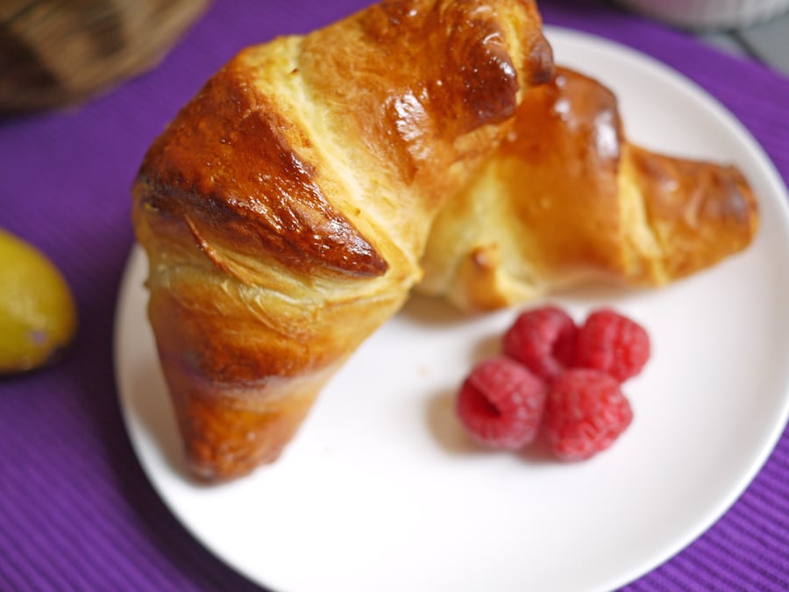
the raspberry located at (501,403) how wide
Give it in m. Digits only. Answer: 0.020
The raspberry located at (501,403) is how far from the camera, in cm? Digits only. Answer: 26.9
